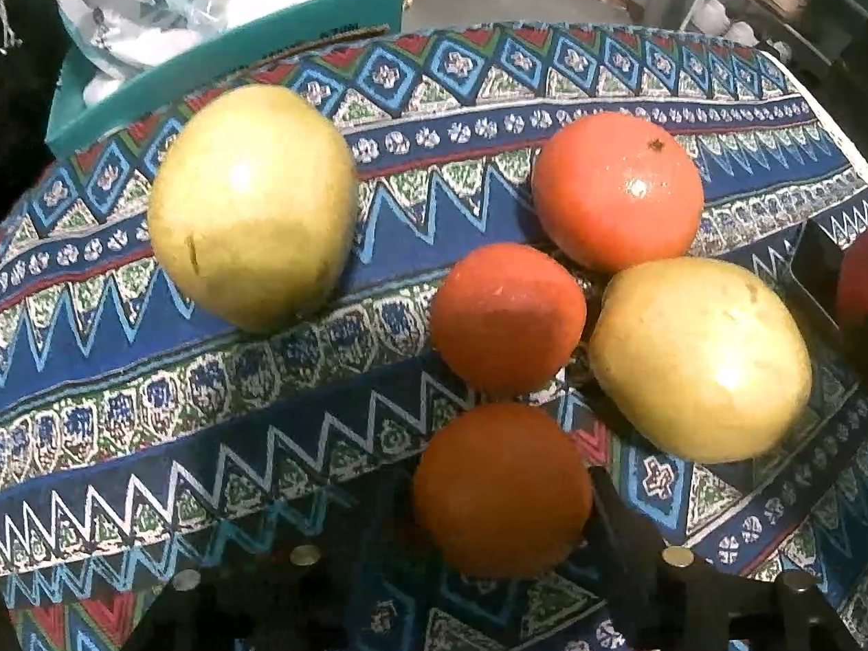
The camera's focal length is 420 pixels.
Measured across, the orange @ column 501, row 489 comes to 4 cm.
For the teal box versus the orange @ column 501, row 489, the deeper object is the teal box.
